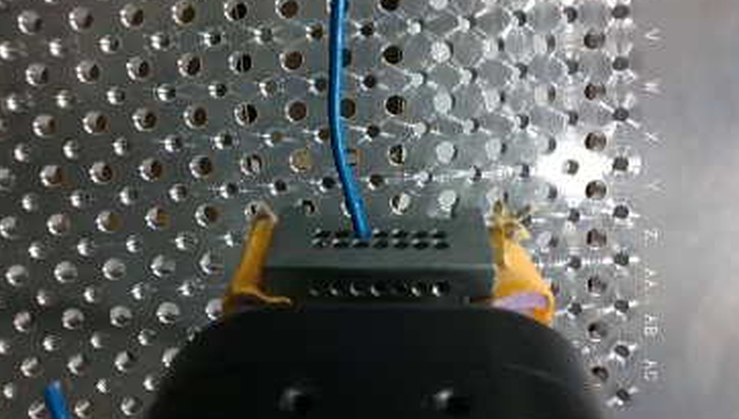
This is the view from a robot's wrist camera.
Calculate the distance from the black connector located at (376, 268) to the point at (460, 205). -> approximately 15.2 cm
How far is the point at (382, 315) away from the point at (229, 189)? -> approximately 18.3 cm
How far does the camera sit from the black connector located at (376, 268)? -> approximately 11.0 cm
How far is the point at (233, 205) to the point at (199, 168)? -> approximately 2.1 cm
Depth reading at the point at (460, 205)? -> approximately 25.7 cm
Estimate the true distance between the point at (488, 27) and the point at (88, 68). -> approximately 16.3 cm
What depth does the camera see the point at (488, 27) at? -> approximately 24.7 cm
